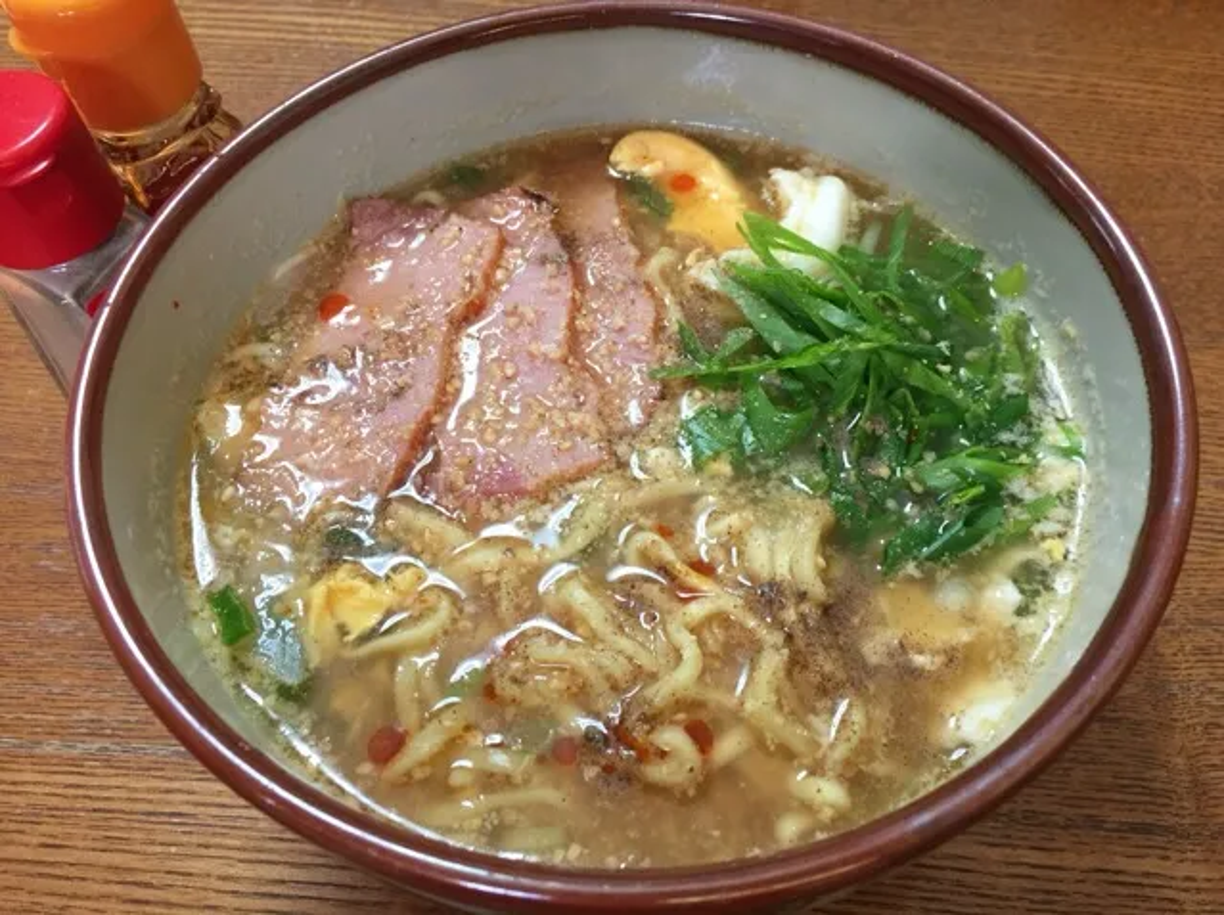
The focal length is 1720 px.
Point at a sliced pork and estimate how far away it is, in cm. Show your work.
Position in the image: (518, 372)
Opposite edges: (506, 498), (537, 196)
Apparent size = √((537 - 506)² + (498 - 196)²) = 304 px
True size ≈ 5.4 cm
Depth = focal length · true size / apparent size = 1720 · 5.4 / 304 = 30.6 cm
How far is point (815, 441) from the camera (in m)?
0.30
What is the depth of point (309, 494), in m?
0.29
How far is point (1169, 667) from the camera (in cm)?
29.3
